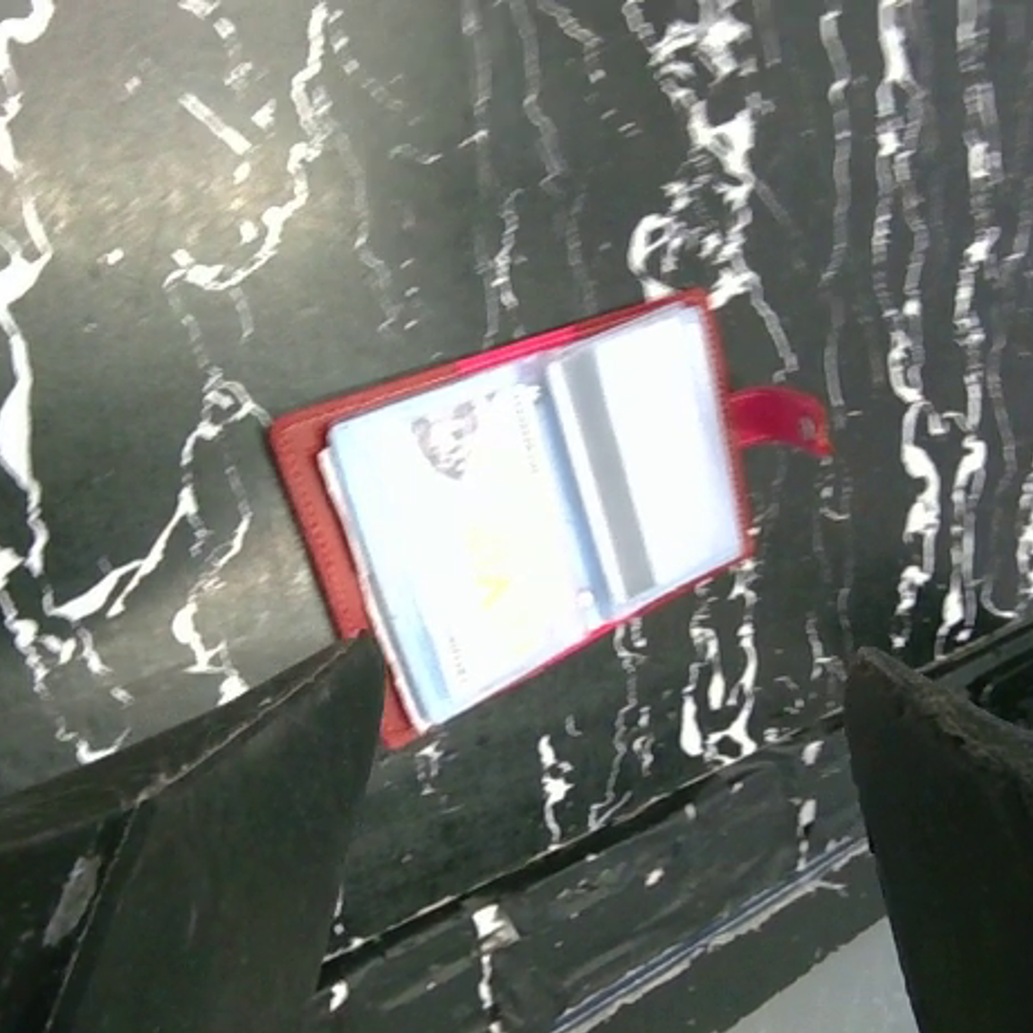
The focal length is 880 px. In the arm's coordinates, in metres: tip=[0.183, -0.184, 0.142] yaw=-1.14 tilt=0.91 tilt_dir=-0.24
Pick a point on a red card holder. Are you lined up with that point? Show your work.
Red card holder: at (773, 414)
Spot straight below the gripper: (339, 543)
Error right in the image: about 0.160 m
Error up in the image: about 0.031 m
Image right, in the arm's axes = (cos(yaw), sin(yaw)) = (cos(-1.14), sin(-1.14)) = (0.418, -0.909)
Image up, in the arm's axes = (-sin(yaw), cos(yaw)) = (0.909, 0.418)
Move = error right * image right + error up * image up = 0.160 * (0.418, -0.909) + 0.031 * (0.909, 0.418) = (0.095, -0.132) m
New position = tip + move = (0.183, -0.184) + (0.095, -0.132) = (0.278, -0.316) m
Distance to move = sqrt(0.095^2 + (-0.132)^2) = 0.163 m
Lined up (within 0.02 m)? 0.163 >= 0.02, so no
